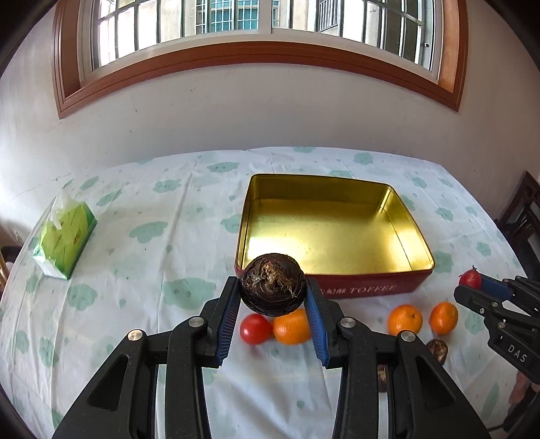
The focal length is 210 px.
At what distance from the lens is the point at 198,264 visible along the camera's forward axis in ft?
0.813

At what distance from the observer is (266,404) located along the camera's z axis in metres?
0.138

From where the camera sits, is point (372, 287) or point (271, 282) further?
point (372, 287)

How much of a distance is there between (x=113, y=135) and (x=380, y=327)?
833 mm

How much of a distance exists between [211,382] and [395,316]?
0.646 feet

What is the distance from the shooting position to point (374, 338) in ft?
0.206

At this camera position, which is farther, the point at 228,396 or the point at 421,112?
the point at 421,112

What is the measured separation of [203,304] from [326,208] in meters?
0.234

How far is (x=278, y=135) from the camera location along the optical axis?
58.6cm

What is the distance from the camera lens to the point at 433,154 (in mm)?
643

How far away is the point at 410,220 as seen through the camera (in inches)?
9.77

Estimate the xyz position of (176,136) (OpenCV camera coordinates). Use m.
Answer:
(-0.296, -0.282, 0.546)

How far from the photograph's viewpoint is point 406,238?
25.9cm

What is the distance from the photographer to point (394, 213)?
291 mm

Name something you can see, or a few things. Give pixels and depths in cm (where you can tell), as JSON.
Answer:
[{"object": "green tissue pack", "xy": [64, 236]}, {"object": "red toffee tin", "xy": [367, 287], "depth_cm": 20.1}, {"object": "tomato", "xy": [255, 328], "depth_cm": 17.2}, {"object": "dark brown water chestnut", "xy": [271, 284]}]

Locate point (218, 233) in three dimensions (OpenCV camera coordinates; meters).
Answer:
(-0.076, 0.007, 0.288)

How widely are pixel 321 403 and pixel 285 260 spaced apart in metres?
0.150

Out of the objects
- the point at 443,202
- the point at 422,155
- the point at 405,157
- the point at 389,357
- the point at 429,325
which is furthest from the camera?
the point at 422,155
